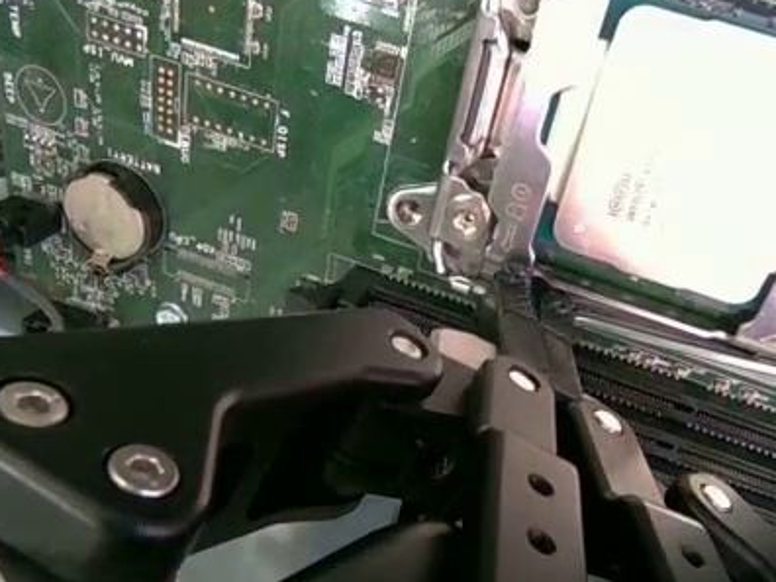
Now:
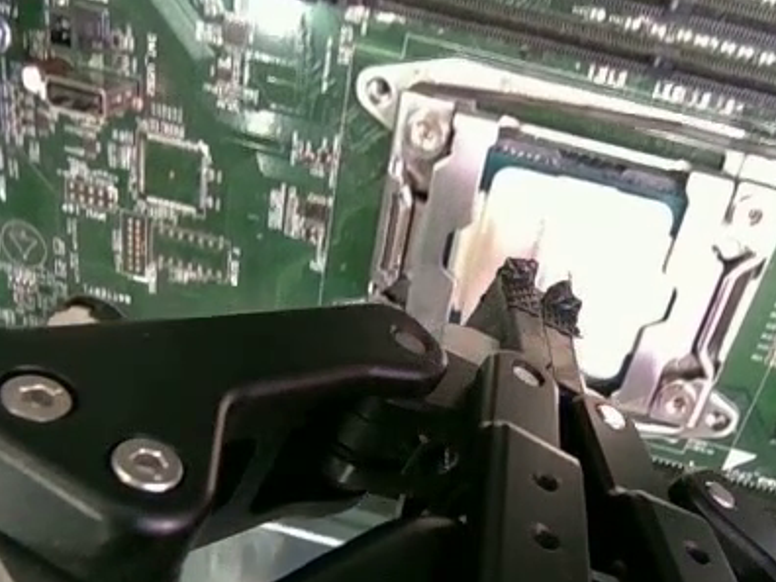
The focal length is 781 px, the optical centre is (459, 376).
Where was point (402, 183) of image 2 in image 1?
[498, 24]
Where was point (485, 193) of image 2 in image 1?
[605, 42]
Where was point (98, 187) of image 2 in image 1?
[125, 23]
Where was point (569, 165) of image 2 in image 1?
[723, 9]
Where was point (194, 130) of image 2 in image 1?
out of view
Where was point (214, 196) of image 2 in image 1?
[261, 40]
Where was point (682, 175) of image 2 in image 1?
out of view
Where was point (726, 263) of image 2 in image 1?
out of view
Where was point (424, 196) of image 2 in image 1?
[524, 45]
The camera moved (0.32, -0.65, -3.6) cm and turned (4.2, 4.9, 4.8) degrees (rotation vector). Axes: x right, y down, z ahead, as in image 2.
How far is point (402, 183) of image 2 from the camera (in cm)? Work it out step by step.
Same point in image 1: (498, 24)
Lens distortion: small
Without the rotation = (498, 24) rotated by (-4.2, -4.9, -4.8) degrees = (405, 91)
Disparity in y = 91 - 183 = -92 px
Pixels from centre = 91 - 376 = -285 px
Depth = (focal length * move down - pixels from centre * move ahead) / disparity = (781 * (-0.65) - (-285) * (-3.6)) / (-92) = (-507.65 - 1026) / (-92) = -1533.65 / (-92) = 16.7 cm
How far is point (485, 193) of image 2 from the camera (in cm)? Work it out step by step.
Same point in image 1: (605, 42)
Lens distortion: small
Without the rotation = (605, 42) rotated by (-4.2, -4.9, -4.8) degrees = (509, 103)
Disparity in y = 103 - 193 = -90 px
Pixels from centre = 103 - 376 = -273 px
Depth = (focal length * move down - pixels from centre * move ahead) / disparity = (781 * (-0.65) - (-273) * (-3.6)) / (-90) = (-507.65 - 982.8) / (-90) = -1490.45 / (-90) = 16.6 cm
